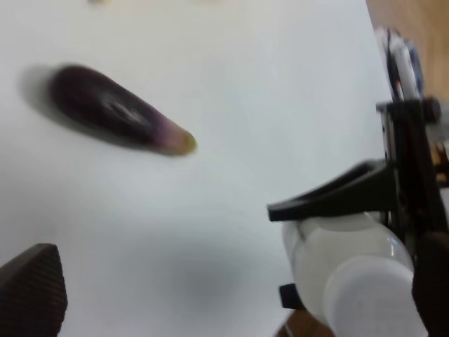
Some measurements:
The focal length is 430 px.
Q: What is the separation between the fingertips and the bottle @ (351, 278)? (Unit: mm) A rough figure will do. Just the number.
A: 80
